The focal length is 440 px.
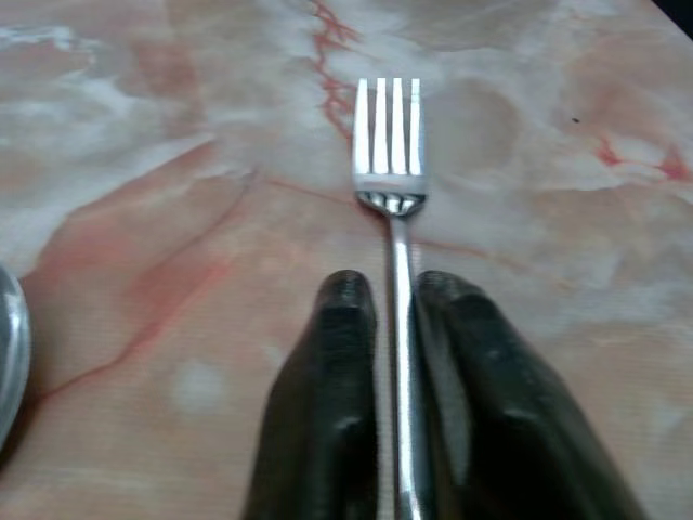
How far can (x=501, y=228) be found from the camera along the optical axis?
0.13 metres

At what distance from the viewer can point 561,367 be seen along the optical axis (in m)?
0.10

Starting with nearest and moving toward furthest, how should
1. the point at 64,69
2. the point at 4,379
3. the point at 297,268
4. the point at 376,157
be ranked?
the point at 4,379 < the point at 297,268 < the point at 376,157 < the point at 64,69

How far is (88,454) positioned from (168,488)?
18mm

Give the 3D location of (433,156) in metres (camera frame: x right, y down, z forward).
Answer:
(0.030, -0.035, 0.152)

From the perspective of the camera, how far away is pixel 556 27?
233mm

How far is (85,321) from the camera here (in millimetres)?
107

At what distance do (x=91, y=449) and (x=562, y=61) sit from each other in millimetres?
235

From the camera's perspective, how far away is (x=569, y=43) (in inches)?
8.65

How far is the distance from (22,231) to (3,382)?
5.7 centimetres

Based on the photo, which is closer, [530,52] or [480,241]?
[480,241]

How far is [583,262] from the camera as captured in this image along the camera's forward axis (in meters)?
0.12

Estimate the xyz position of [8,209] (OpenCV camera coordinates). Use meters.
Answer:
(-0.101, -0.014, 0.130)

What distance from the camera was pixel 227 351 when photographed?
0.10 meters

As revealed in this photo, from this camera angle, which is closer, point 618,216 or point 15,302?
point 15,302

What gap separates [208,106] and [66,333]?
0.10 m

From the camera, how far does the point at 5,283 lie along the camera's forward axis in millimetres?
94

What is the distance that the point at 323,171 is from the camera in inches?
5.67

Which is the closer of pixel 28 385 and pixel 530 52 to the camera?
pixel 28 385

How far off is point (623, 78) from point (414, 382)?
185 mm

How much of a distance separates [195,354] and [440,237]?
0.07m

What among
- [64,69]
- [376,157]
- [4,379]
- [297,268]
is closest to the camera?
[4,379]

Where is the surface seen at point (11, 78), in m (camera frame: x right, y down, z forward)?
(-0.136, -0.072, 0.176)
